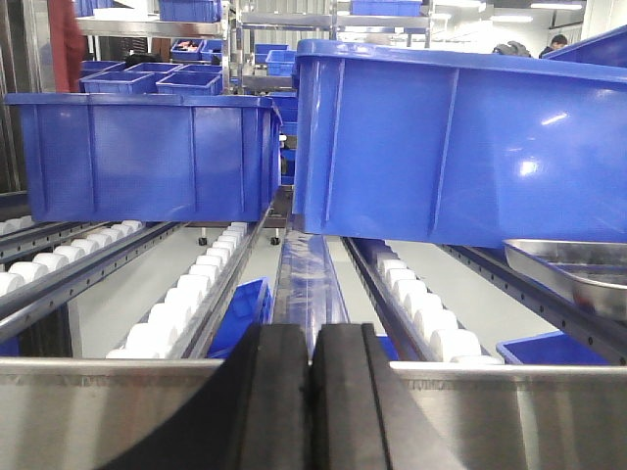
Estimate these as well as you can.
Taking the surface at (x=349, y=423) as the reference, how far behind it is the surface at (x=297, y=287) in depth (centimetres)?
28.8 centimeters
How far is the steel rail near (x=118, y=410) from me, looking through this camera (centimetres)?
18.0 centimeters
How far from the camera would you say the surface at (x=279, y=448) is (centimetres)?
6.7 centimeters
